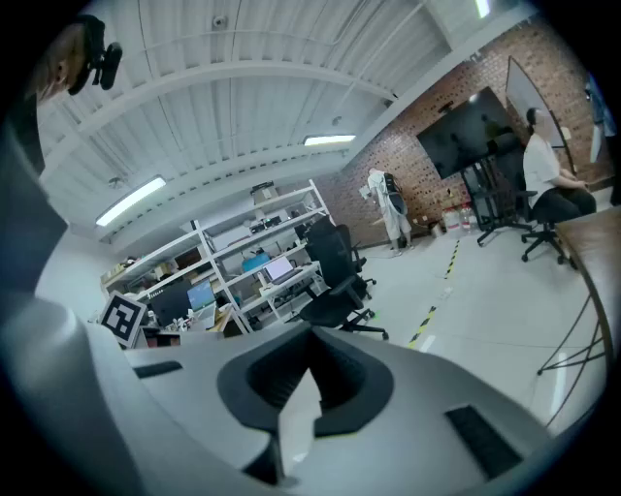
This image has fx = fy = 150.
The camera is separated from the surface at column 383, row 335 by 1.1 meters.
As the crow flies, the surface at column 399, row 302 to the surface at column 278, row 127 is 3.0 meters.
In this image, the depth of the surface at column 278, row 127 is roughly 2.0 meters.
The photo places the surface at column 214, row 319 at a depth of 1.1 meters.
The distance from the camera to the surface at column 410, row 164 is 2.3 meters.
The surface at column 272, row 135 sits 2.1 meters from the camera.
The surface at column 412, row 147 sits 2.1 meters from the camera.
